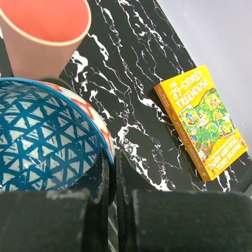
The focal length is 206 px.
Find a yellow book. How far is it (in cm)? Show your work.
Position in the image: (201, 121)
Endpoints: (178, 75), (227, 167)
Apparent size = √((227 - 178)² + (167 - 75)²) = 104 px
Physical size ≈ 19.7 cm
Distance from the camera = focal length × physical size / apparent size = 206 × 19.7 / 104 = 39.0 cm
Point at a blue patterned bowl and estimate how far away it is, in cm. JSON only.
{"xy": [25, 136], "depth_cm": 17.5}
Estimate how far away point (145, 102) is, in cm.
37.3
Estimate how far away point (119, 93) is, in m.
0.355
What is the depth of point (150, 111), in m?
0.374
